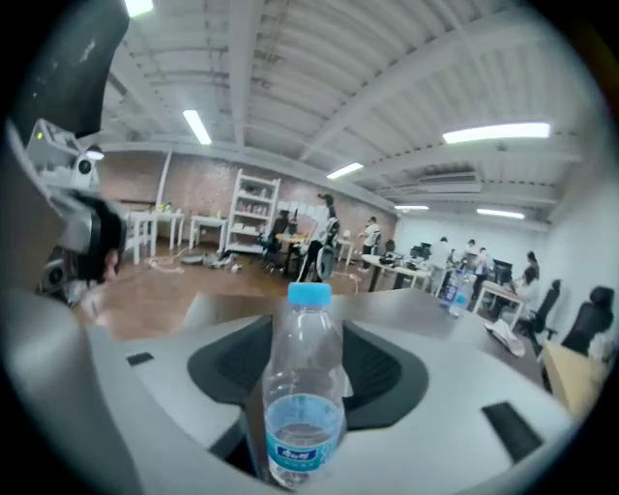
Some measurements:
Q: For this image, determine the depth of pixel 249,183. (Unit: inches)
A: About 142.2 in.
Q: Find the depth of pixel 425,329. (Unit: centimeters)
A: Approximately 40.1 cm.
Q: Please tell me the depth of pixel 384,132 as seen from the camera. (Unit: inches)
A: 84.4 in from the camera.
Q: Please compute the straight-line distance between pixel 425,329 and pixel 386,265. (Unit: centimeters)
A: Approximately 130.5 cm.
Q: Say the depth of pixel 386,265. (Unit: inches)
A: Looks like 63.3 in.
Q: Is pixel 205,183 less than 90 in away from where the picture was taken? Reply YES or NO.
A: NO
